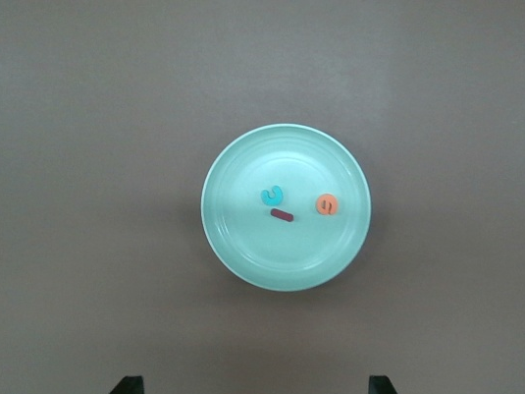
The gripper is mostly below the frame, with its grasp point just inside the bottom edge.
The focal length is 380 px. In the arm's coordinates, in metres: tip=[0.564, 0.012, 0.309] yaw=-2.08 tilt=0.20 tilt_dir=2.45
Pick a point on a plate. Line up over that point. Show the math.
Plate: pixel (286, 203)
Where the gripper would land: (282, 219)
Offset right in the picture ≈ 0.006 m
Offset up in the picture ≈ 0.018 m
Picture right, in the arm's axes = (cos(yaw), sin(yaw)) = (cos(-2.08), sin(-2.08)) = (-0.487, -0.873)
Picture up, in the arm's axes = (-sin(yaw), cos(yaw)) = (0.873, -0.487)
Move = offset right · picture right + offset up · picture up = 0.006 · (-0.487, -0.873) + 0.018 · (0.873, -0.487) = (0.013, -0.014) m
New position = tip + move = (0.564, 0.012) + (0.013, -0.014) = (0.577, -0.002) m
Length of the move = √(0.013² + (-0.014)²) = 0.019 m
Already lined up (within 0.02 m)? 0.019 < 0.02, so yes
